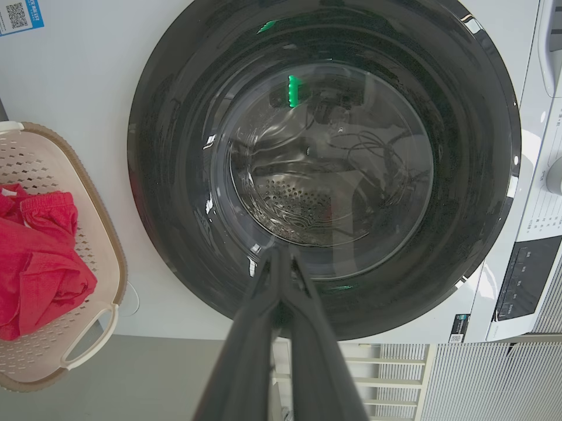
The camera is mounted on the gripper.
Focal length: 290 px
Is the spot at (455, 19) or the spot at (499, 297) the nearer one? spot at (455, 19)
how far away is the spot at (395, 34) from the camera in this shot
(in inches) 10.2
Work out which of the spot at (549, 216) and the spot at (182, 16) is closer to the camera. spot at (182, 16)
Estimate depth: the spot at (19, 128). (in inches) 11.5
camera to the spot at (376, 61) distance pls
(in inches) 11.2
